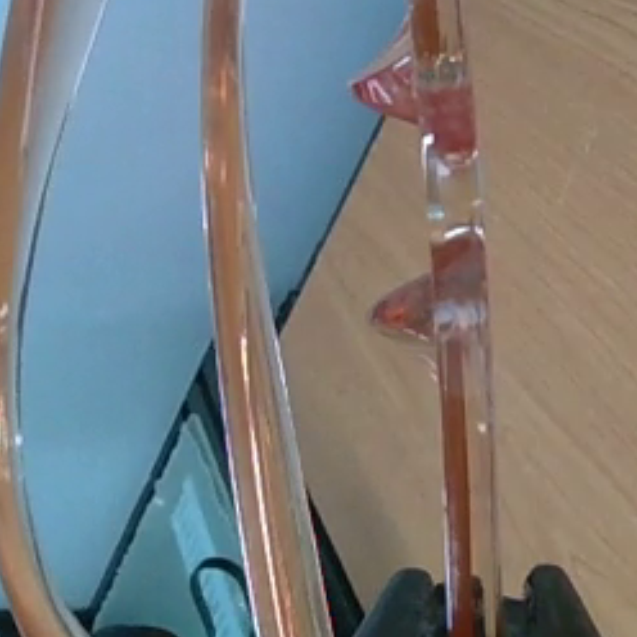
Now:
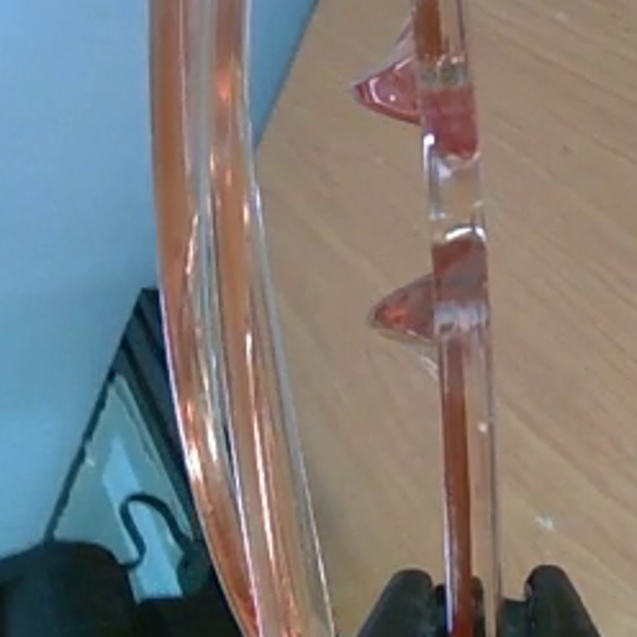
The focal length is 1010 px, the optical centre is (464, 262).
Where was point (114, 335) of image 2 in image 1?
[189, 367]
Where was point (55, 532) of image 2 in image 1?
[119, 571]
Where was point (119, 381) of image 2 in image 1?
[193, 419]
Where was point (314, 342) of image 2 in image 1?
[412, 411]
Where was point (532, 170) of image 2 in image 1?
out of view
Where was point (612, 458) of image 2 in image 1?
out of view
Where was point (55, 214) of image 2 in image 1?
[135, 242]
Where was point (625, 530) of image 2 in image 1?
out of view
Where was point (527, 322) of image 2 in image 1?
out of view
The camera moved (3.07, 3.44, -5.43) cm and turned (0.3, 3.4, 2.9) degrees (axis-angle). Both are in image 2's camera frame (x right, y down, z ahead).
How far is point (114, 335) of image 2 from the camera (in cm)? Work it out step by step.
In image 1: (189, 367)
Lens distortion: small
With the camera's turn undone = (189, 367) rotated by (-0.3, -3.4, -2.9) degrees = (129, 390)
Disparity in y = 390 − 335 = 55 px
Pixels from centre = 390 − 262 = 128 px
Depth = (focal length × move down − pixels from centre × move ahead) / disparity = (1010 × 3.44 − 128 × (-5.43)) / 55 = (3474.4 − (-695.04)) / 55 = 4169.44 / 55 = 75.8 cm
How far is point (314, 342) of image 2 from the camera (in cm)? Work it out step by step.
In image 1: (412, 411)
Lens distortion: small
With the camera's turn undone = (412, 411) rotated by (-0.3, -3.4, -2.9) degrees = (359, 421)
Disparity in y = 421 − 342 = 79 px
Pixels from centre = 421 − 262 = 159 px
Depth = (focal length × move down − pixels from centre × move ahead) / disparity = (1010 × 3.44 − 159 × (-5.43)) / 79 = (3474.4 − (-863.37)) / 79 = 4337.77 / 79 = 54.9 cm
